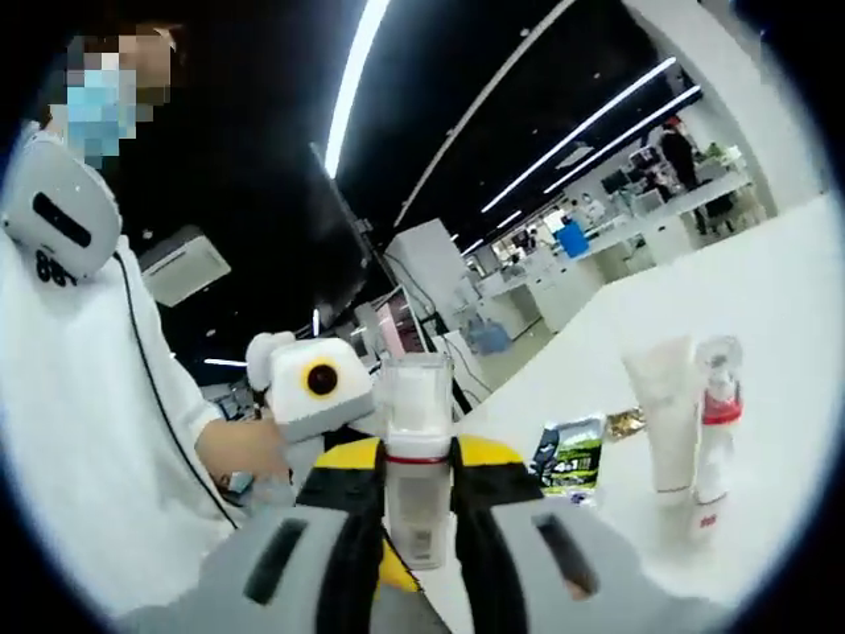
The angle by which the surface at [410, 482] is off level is 88°.
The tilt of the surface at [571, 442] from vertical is 89°.
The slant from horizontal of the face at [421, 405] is 67°.
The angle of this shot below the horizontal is 2°.
